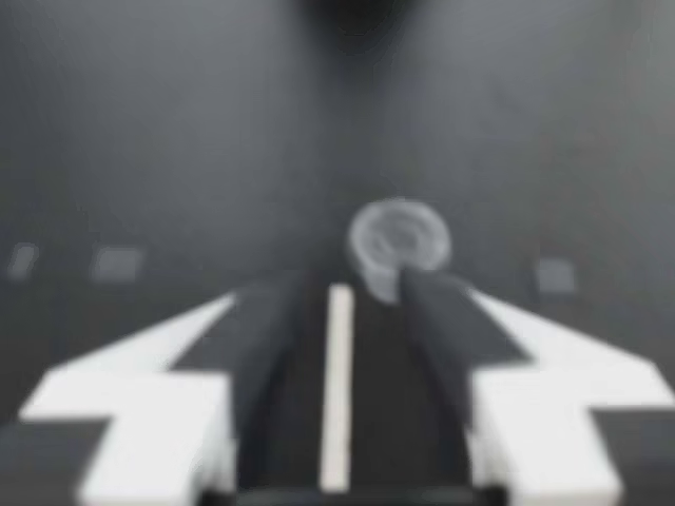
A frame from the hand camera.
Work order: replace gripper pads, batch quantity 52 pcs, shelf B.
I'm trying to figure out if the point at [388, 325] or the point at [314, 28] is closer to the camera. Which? The point at [388, 325]
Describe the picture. A blurry wrist-camera view shows black and white gripper parts at the bottom, a pale upright strip between them, and a pale round object on a dark surface with a few small grey patches.
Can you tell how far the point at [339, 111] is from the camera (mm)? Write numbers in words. Three hundred ninety-seven millimetres
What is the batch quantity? The batch quantity is 52 pcs.
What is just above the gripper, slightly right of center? It is a blurry, pale, translucent-looking round object with a short tail at its lower end.
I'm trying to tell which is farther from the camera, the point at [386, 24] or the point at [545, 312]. The point at [386, 24]
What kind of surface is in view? It is a dark, smooth-looking surface.
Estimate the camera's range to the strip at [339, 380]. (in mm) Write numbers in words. Two hundred ninety-five millimetres
